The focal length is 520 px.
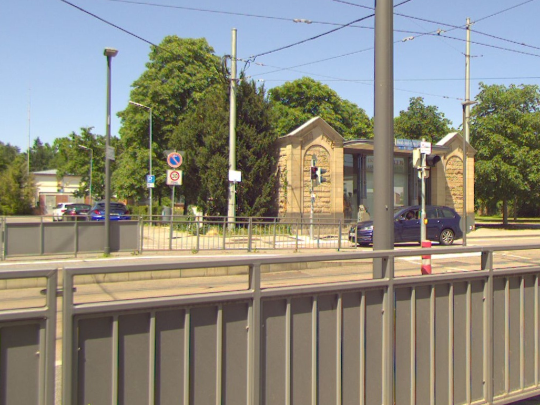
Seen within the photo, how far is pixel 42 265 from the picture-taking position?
32.0 ft

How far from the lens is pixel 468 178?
95.0ft

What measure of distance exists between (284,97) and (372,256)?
118 ft

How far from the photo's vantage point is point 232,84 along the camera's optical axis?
83.4 feet

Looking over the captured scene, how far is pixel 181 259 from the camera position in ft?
35.0

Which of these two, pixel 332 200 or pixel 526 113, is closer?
pixel 332 200

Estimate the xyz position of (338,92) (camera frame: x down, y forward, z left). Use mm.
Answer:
(-9367, 45483, -6110)

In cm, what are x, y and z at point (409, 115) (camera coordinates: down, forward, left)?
(-662, 3986, -1098)

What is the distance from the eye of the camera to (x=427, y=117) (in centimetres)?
3995

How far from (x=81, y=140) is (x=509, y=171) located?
4802cm

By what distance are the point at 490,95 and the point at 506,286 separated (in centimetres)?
2677

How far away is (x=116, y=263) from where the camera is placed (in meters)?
10.2

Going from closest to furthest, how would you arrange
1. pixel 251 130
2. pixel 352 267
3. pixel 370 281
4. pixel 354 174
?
1. pixel 370 281
2. pixel 352 267
3. pixel 251 130
4. pixel 354 174

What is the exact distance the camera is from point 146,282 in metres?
9.83

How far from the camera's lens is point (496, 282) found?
918cm

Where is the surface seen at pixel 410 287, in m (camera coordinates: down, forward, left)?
(1.46, 9.07, -2.51)

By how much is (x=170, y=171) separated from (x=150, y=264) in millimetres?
11991

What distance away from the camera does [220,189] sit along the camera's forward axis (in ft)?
78.4

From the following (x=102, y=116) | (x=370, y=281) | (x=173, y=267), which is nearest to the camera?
(x=370, y=281)

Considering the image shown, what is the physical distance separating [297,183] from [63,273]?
50.2ft

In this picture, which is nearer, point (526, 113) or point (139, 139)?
point (526, 113)

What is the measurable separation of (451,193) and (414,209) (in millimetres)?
9947

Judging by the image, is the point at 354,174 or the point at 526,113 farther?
the point at 526,113
